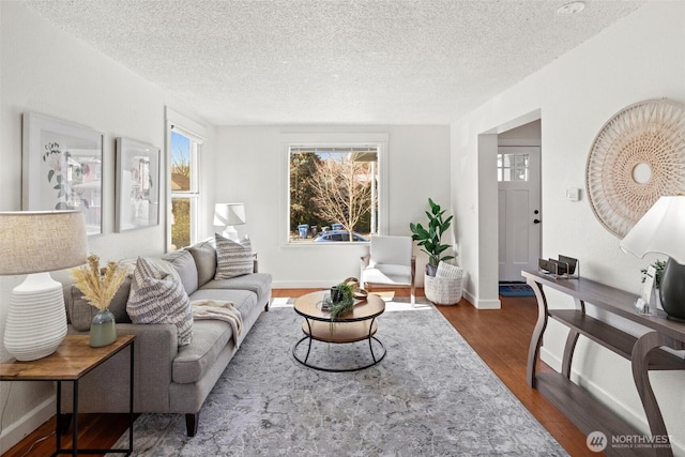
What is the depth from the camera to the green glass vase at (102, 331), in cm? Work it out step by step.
Edges: (103, 310), (103, 347)
True span across the line of sight ≈ 19.0 cm
Apparent span = 347 - 310 = 37 px
Focal length ≈ 350 px
Distance = focal length × true span / apparent span = 350 × 19.0 / 37 = 179.7 cm
